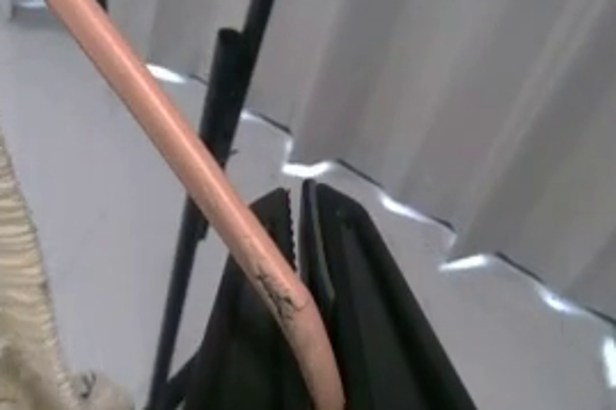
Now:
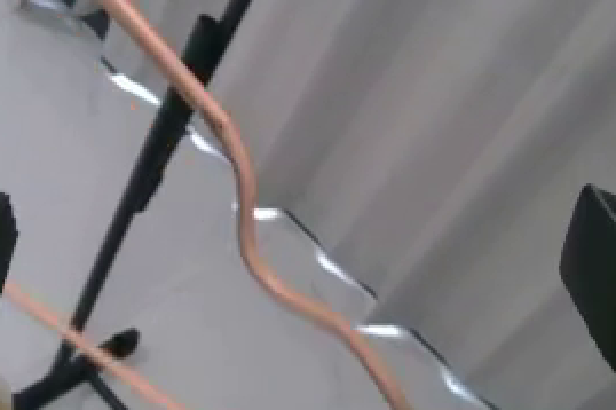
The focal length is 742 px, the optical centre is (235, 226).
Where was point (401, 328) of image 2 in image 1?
[488, 255]
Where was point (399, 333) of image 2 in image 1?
[486, 261]
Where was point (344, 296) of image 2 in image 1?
[419, 235]
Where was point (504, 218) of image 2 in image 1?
[580, 122]
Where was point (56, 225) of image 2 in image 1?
[110, 241]
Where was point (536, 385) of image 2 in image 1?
out of view
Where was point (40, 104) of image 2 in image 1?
[60, 114]
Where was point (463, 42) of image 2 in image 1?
out of view
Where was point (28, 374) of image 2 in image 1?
[125, 407]
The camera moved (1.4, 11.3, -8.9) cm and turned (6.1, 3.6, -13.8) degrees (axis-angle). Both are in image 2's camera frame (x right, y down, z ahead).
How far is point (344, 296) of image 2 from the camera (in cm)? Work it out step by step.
In image 1: (419, 235)
Lens distortion: small
Corrected for the turn = (419, 235) rotated by (-6.1, -3.6, 13.8) degrees = (355, 351)
Disparity in y = 351 - 296 = 55 px
Pixels from centre = 351 - 226 = 125 px
Depth = (focal length * move down - pixels from centre * move ahead) / disparity = (742 * 11.3 - 125 * (-8.9)) / 55 = (8384.6 - (-1112.5)) / 55 = 9497.1 / 55 = 172.7 cm
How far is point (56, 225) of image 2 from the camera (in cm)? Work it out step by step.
In image 1: (110, 241)
Lens distortion: small
Corrected for the turn = (110, 241) rotated by (-6.1, -3.6, 13.8) degrees = (51, 284)
Disparity in y = 284 - 225 = 59 px
Pixels from centre = 284 - 226 = 58 px
Depth = (focal length * move down - pixels from centre * move ahead) / disparity = (742 * 11.3 - 58 * (-8.9)) / 59 = (8384.6 - (-516.2)) / 59 = 8900.8 / 59 = 150.9 cm
